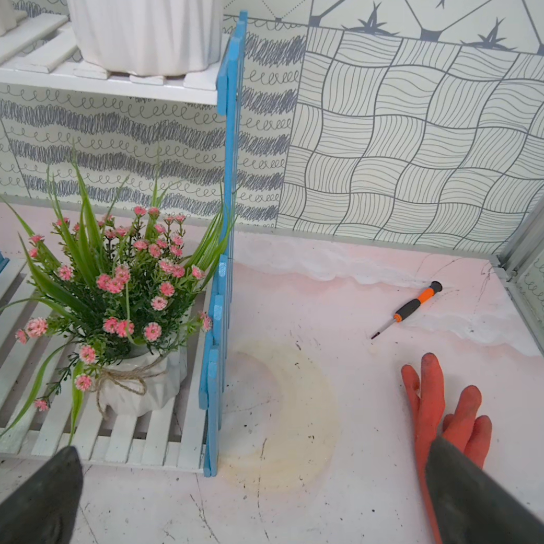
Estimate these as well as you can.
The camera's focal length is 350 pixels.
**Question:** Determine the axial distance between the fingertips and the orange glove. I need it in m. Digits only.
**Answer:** 0.169

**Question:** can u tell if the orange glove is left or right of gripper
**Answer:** right

